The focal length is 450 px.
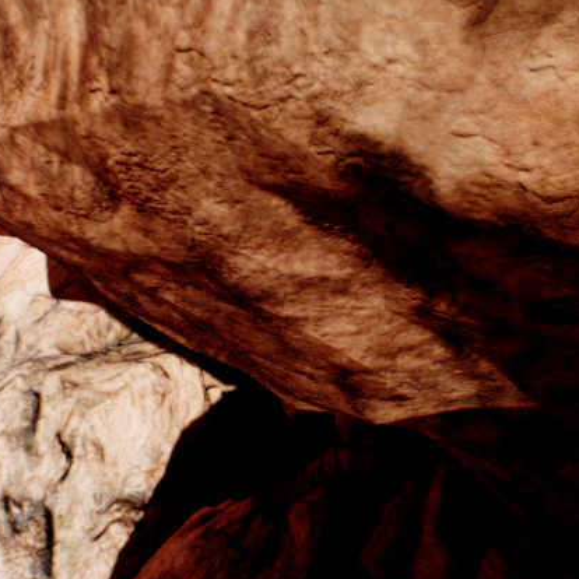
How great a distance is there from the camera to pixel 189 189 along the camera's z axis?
112 inches

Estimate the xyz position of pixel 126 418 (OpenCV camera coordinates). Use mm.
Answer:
(-4307, 3479, 12785)

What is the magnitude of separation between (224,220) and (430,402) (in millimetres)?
3056

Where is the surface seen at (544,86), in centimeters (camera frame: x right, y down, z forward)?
(98, -78, 160)

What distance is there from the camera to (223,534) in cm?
925

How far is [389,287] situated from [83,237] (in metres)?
2.39

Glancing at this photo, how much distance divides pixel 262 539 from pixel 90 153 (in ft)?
28.1

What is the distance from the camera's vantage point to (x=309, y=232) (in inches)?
114

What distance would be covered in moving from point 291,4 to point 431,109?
30.5 inches

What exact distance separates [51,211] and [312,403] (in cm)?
436

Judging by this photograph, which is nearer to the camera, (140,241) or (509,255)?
(509,255)

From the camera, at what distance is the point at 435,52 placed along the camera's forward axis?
1738mm

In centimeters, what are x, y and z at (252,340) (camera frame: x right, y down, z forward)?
(-34, 50, 450)

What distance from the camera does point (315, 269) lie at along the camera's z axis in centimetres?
314

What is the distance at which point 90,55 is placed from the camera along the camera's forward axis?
2457 mm

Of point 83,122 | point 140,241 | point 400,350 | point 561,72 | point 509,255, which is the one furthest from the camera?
point 400,350

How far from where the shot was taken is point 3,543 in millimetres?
10611

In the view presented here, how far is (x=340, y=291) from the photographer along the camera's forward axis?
3.30m

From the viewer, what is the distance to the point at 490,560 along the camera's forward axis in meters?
7.24

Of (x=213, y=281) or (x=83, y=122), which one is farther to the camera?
(x=213, y=281)

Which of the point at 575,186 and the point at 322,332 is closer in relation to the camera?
the point at 575,186

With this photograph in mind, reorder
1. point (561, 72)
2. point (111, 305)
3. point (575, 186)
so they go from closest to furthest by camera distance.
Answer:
point (561, 72) < point (575, 186) < point (111, 305)

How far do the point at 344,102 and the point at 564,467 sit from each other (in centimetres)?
504
